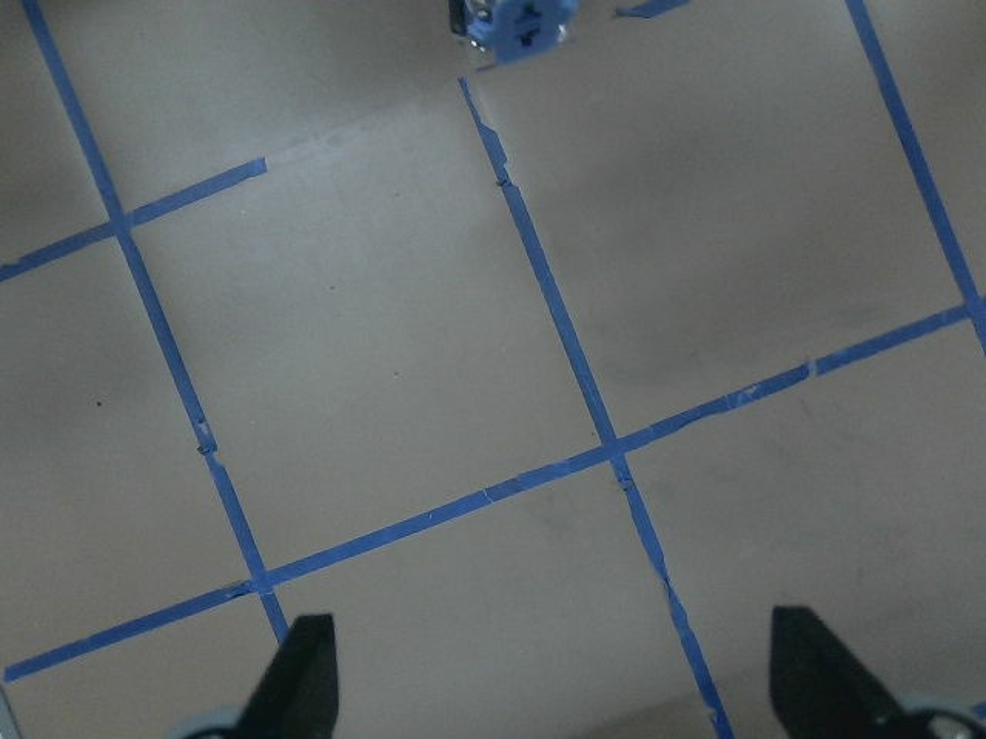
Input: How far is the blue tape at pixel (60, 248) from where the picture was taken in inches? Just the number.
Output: 18.1
